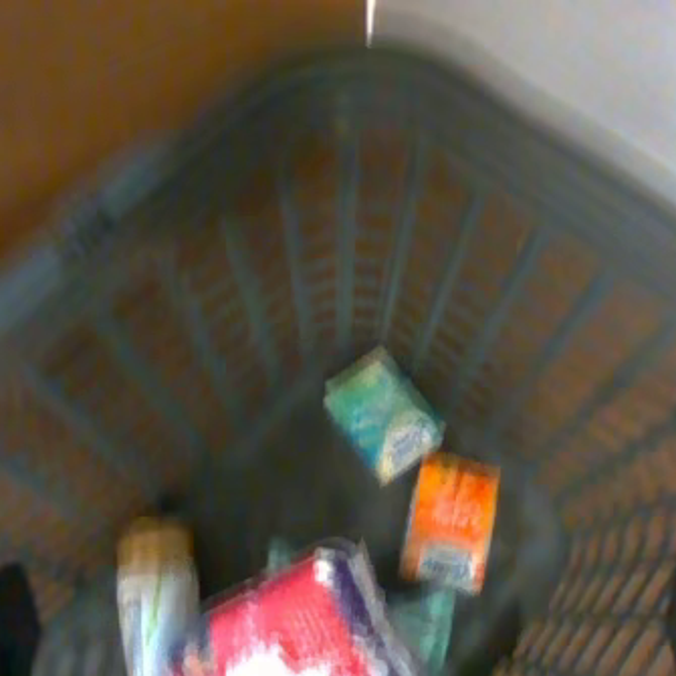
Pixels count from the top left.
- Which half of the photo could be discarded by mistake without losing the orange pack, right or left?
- left
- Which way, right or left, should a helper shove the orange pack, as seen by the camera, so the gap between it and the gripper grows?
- right
